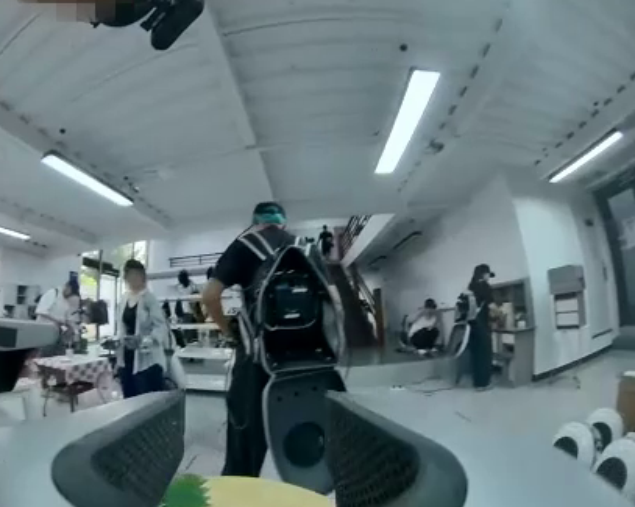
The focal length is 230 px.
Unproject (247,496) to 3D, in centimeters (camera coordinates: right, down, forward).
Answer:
(-11.6, 53.0, 34.2)

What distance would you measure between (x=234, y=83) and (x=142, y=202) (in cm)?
246.9

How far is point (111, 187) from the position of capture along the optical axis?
186.5 cm

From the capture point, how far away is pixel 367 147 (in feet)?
8.67

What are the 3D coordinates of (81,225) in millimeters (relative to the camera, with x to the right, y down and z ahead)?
(-4195, -650, 2922)

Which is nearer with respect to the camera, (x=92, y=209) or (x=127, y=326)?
(x=127, y=326)

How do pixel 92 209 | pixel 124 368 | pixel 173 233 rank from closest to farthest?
pixel 124 368 < pixel 92 209 < pixel 173 233

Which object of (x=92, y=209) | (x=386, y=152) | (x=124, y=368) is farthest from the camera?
(x=92, y=209)

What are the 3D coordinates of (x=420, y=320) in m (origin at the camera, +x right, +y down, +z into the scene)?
(1.879, 1.153, 4.146)

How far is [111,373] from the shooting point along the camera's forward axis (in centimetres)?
169.9

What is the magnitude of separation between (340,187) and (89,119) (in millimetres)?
3143

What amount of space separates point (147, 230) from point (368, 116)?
3898 mm

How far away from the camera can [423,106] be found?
1.58m

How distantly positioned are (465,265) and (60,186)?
20.310ft

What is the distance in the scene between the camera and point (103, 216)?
2.87 meters

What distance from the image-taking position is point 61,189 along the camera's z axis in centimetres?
191.6

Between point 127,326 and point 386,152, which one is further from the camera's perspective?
point 386,152

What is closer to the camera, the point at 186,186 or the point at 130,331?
the point at 130,331

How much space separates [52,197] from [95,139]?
1.64 metres

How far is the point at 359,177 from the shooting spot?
3242mm

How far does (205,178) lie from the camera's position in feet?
8.85

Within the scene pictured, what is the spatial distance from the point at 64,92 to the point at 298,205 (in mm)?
3230

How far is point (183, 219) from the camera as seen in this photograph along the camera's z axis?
3.60 metres
